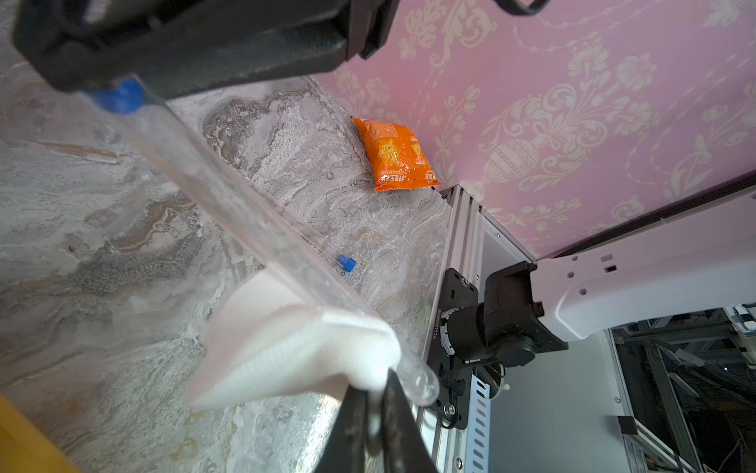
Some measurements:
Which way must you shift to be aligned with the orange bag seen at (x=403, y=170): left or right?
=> right
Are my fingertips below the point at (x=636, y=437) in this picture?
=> No.
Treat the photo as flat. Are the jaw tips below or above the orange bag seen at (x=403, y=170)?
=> The jaw tips appear below the orange bag seen at (x=403, y=170) in the photo.
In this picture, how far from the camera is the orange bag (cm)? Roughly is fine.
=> 42 cm from the camera.
